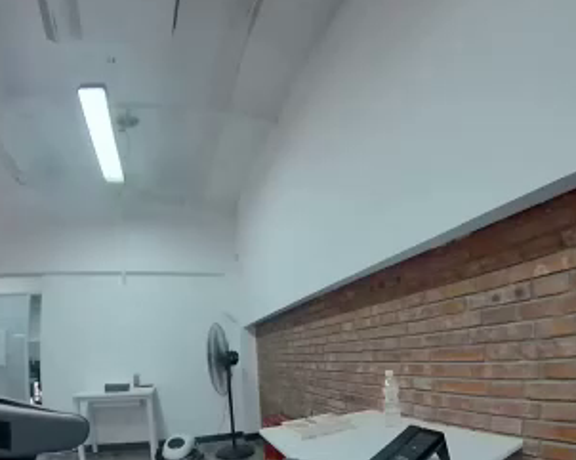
<question>What's the camera's distance to the point at 287,105? I need it in m. Round it. Leave out the unit.</question>
<answer>2.5</answer>
<question>Distance between the point at 308,300 and the point at 41,399 please
I need it in m. Round it. Leave out the unit.</question>
<answer>3.5</answer>
<question>Estimate depth: the point at 336,348. I need it in m. Round it. Leave out the unit.</question>
<answer>1.7</answer>
